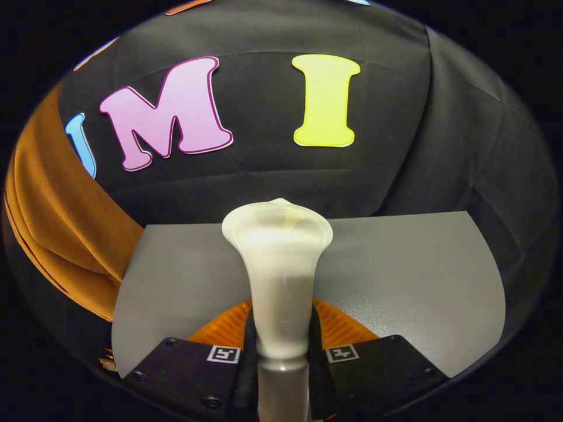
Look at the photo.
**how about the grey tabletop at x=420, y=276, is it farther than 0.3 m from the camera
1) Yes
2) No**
2) No

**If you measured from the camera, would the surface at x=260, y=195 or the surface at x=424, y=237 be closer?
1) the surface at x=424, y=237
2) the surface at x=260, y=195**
1) the surface at x=424, y=237

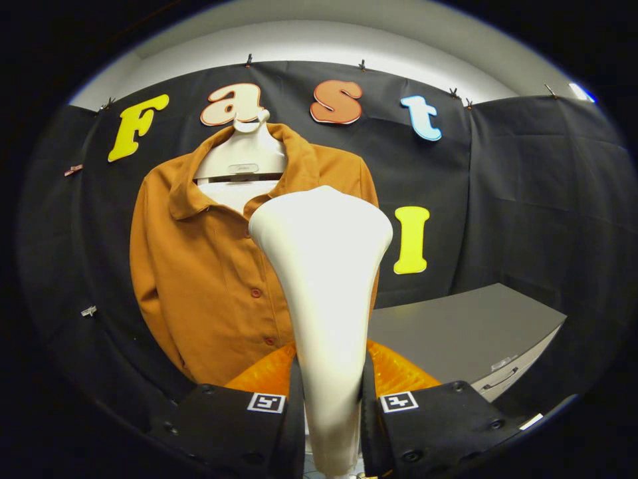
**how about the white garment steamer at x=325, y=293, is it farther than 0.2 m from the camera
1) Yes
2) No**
2) No

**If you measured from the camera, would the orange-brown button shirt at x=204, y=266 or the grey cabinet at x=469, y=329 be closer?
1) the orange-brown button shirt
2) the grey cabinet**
1) the orange-brown button shirt

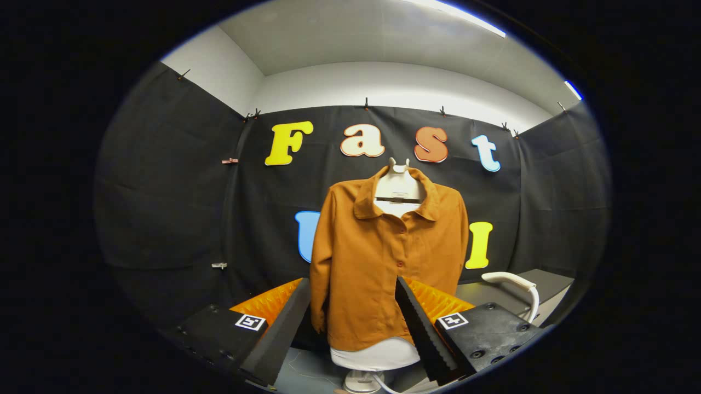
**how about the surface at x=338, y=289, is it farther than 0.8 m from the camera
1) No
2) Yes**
1) No

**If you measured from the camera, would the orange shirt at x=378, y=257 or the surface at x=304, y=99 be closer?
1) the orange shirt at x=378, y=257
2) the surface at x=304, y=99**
1) the orange shirt at x=378, y=257

